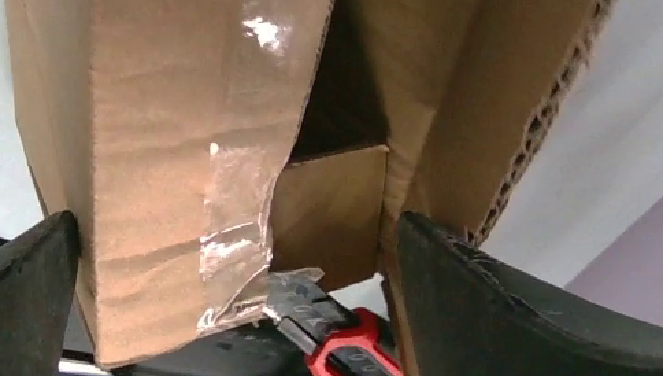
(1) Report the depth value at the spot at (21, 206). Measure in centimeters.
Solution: About 24.9 cm
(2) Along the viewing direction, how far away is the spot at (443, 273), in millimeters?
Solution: About 118 mm
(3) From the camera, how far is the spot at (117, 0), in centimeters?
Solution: About 9.0 cm
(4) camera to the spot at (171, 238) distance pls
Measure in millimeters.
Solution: About 131 mm
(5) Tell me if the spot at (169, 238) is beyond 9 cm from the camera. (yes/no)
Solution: Yes
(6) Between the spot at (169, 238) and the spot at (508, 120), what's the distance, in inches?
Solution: About 3.2 in
